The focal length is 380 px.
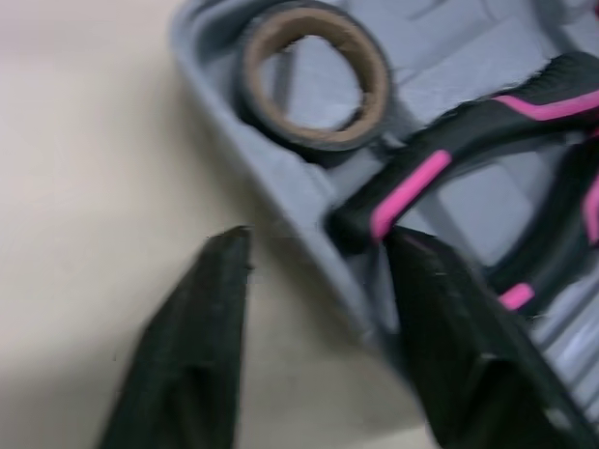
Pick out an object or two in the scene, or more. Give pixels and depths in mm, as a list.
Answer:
- tape roll (254, 106): 88 mm

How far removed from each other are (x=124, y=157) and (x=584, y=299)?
134 mm

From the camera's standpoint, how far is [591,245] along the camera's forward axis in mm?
101

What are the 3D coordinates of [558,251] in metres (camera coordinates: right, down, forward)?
(0.069, 0.007, 0.099)

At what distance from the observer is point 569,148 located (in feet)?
0.38

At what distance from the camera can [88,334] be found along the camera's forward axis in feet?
0.31

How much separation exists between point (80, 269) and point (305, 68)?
0.08 meters

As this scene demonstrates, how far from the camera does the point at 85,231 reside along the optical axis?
0.325ft

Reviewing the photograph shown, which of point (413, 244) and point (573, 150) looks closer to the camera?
point (413, 244)

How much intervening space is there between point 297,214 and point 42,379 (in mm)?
72

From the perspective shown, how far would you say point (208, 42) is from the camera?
0.311 feet

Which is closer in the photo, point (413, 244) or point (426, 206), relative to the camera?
point (413, 244)

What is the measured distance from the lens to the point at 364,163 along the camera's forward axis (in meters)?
0.10

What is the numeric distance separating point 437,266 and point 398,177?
1.07 inches

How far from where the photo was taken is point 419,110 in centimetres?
10.6

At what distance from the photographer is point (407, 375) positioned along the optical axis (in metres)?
0.08

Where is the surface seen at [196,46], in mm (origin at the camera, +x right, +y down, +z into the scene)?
(-25, -43, 90)
